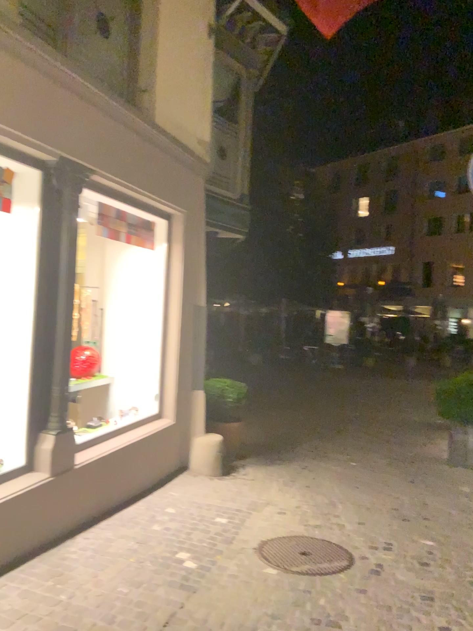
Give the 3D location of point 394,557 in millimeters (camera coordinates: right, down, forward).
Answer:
(1185, 1855, 3920)

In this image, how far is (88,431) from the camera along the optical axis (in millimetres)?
4320

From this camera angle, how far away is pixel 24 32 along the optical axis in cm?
323

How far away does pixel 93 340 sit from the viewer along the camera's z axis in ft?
13.4

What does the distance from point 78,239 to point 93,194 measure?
419 millimetres

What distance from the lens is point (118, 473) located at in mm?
4473

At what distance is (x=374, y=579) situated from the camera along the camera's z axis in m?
3.54

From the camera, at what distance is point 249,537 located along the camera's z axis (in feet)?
13.7

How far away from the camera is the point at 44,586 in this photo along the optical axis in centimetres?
316

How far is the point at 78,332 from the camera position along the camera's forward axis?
394 cm

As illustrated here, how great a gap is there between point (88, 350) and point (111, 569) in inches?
60.4

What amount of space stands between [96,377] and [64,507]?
966mm

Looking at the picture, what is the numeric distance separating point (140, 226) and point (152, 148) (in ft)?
2.40

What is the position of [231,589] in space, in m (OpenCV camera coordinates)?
(-0.03, 1.77, 3.32)

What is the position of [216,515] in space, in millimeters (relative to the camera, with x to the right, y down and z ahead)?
(-165, 1821, 4629)

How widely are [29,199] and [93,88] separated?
0.94 meters

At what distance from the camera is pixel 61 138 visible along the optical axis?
3.53 metres
